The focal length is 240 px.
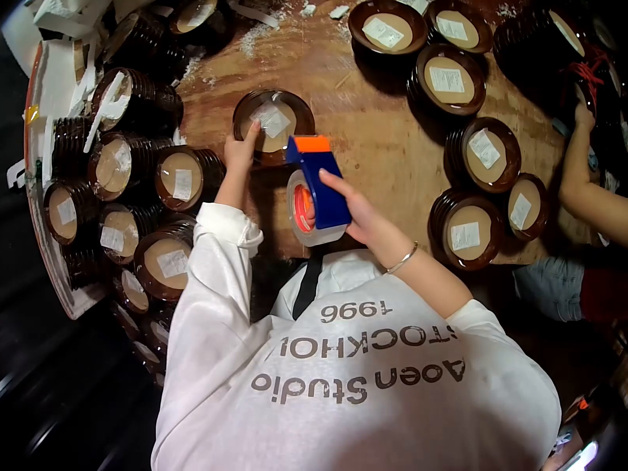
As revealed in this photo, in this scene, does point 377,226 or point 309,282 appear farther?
point 309,282

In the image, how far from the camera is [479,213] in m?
0.408

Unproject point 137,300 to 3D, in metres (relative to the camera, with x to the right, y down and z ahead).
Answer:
(-0.475, 0.177, 0.506)

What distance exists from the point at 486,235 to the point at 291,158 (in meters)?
0.418

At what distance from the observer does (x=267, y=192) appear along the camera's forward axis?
0.565 meters

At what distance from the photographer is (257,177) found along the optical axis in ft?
1.814

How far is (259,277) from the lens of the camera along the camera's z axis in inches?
23.20

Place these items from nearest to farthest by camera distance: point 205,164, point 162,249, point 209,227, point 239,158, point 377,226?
point 209,227
point 377,226
point 239,158
point 162,249
point 205,164

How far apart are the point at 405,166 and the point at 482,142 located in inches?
7.39

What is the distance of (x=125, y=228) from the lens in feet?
1.423

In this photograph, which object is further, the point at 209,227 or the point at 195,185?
the point at 195,185

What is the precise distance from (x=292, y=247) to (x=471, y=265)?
16.26 inches

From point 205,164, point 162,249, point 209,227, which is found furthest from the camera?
point 205,164

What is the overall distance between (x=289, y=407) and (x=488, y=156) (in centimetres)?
51.8

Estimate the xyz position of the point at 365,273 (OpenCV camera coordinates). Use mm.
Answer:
(92, 67, 417)

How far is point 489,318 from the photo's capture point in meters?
0.250

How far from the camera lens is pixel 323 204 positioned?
322mm

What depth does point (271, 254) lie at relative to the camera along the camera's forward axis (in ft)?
1.973

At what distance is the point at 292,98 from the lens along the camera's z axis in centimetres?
38.0

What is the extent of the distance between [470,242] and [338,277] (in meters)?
0.292

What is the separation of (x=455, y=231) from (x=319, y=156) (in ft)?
1.028

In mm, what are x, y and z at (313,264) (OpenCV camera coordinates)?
(0, 61, 502)
